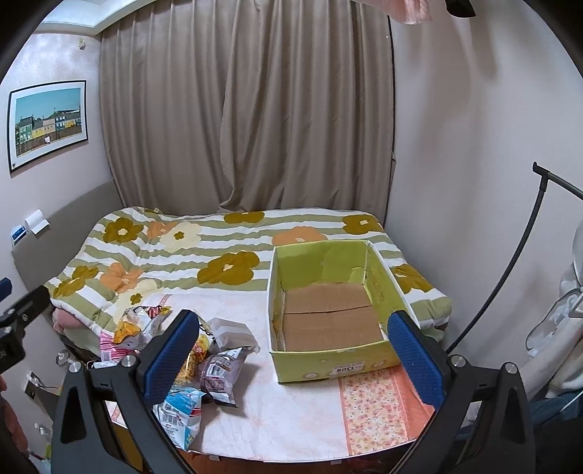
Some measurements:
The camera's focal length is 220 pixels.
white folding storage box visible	No
nearer item, the spot at pixel (303,377) vs the spot at pixel (200,161)	The spot at pixel (303,377)
depth at the yellow-green cardboard box	54 centimetres
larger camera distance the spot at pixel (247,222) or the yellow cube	No yellow cube visible
